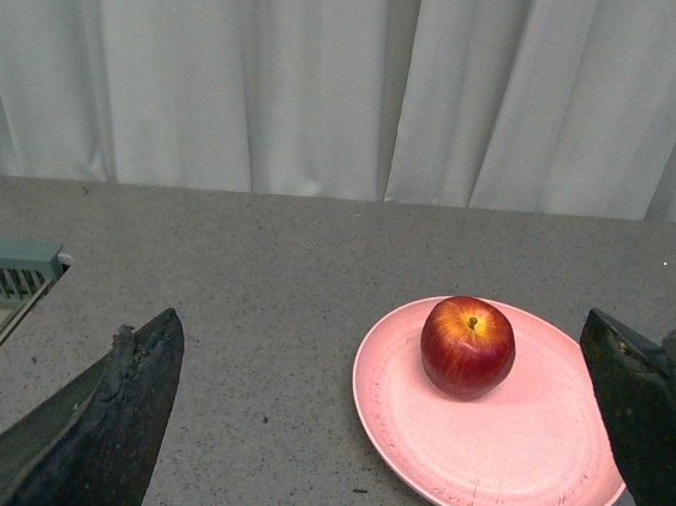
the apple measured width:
7.5 cm.
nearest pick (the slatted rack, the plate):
The plate.
